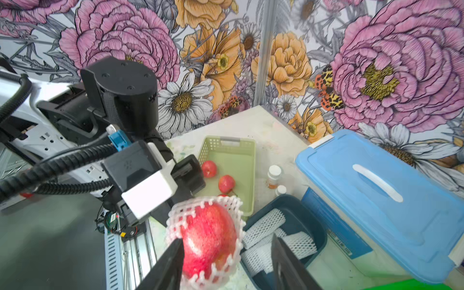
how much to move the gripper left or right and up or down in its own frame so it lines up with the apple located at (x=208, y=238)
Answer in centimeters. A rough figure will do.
left by 2, down by 3
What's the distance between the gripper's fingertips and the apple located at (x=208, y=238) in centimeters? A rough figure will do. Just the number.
4
